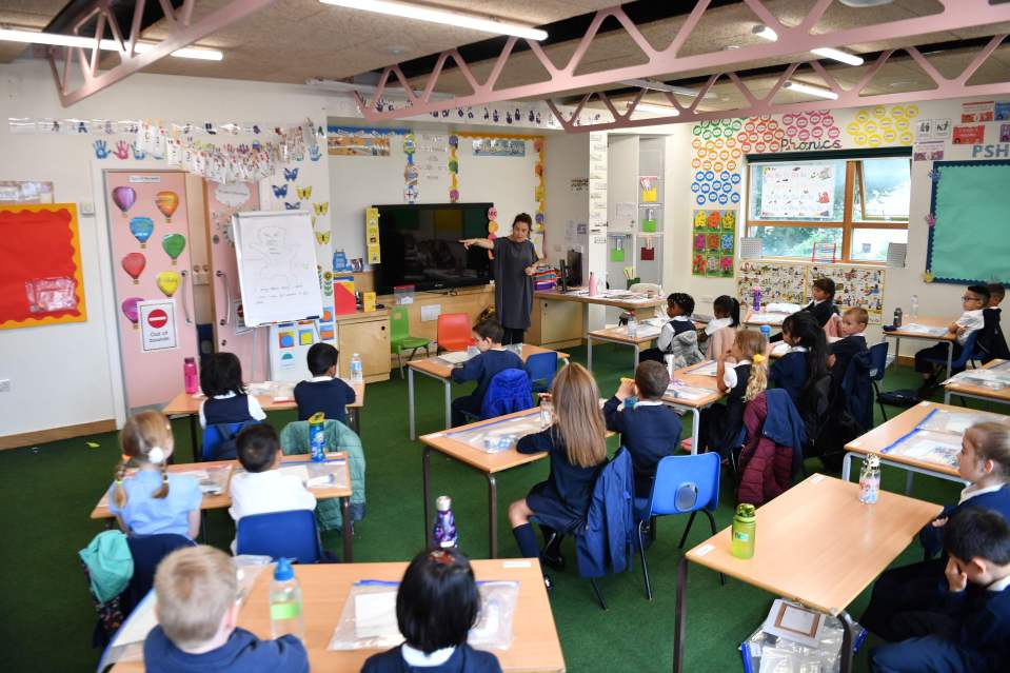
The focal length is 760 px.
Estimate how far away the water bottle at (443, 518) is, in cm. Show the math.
Opposite edges: (442, 495), (446, 549)
Actual size ≈ 21.3 cm
Size in pixels = sqrt((446 - 442)^2 + (549 - 495)^2) = 54 px
Distance = focal length * actual size / size in pixels = 760 * 21.3 / 54 = 299.8 cm
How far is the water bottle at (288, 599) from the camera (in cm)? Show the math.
Opposite edges: (283, 558), (286, 634)
Actual size ≈ 23.7 cm
Size in pixels = sqrt((286 - 283)^2 + (634 - 558)^2) = 76 px
Distance = focal length * actual size / size in pixels = 760 * 23.7 / 76 = 237.0 cm
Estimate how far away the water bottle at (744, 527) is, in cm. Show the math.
Opposite edges: (744, 503), (742, 559)
Actual size ≈ 20.7 cm
Size in pixels = sqrt((744 - 742)^2 + (559 - 503)^2) = 56 px
Distance = focal length * actual size / size in pixels = 760 * 20.7 / 56 = 280.9 cm
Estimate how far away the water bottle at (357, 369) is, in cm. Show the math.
Opposite edges: (355, 353), (356, 382)
Actual size ≈ 20.9 cm
Size in pixels = sqrt((356 - 355)^2 + (382 - 353)^2) = 29 px
Distance = focal length * actual size / size in pixels = 760 * 20.9 / 29 = 547.7 cm
